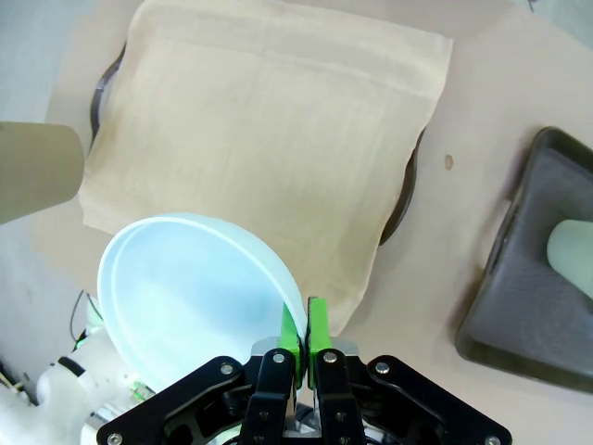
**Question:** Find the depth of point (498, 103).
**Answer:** Around 32.0 cm.

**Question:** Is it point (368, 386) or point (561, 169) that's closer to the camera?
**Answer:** Point (368, 386).

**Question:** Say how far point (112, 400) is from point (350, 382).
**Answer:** Around 62.7 cm.

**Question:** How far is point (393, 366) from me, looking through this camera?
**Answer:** Around 11.1 cm.

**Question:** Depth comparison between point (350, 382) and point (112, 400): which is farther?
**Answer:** Point (112, 400).

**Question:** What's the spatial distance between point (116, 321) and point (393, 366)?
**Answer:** Around 14.9 cm.

